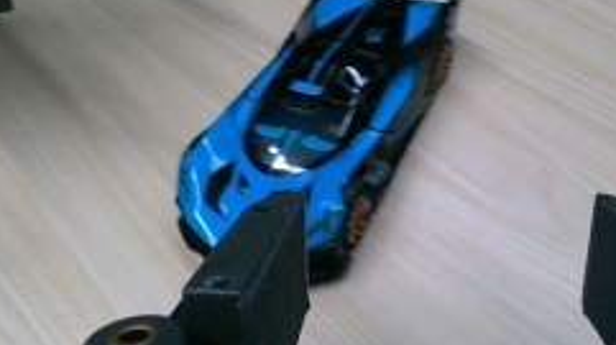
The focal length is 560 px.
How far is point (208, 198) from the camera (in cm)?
18.6
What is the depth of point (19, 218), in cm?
20.9
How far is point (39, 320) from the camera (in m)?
0.181
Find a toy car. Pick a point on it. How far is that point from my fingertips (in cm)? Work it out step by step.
Where the fingertips would meet: pixel (436, 223), depth ≈ 11.2 cm
Toy car: pixel (313, 134), depth ≈ 19.7 cm
Ahead = object depth - fingertip depth = 19.7 - 11.2 = 8.5 cm
Right of the fingertips ≈ -3.7 cm
Down from the fingertips ≈ -2.7 cm
Total distance = sqrt(ahead^2 + right^2 + down^2) = sqrt(8.5^2 + (-3.7)^2 + (-2.7)^2) = 9.7 cm
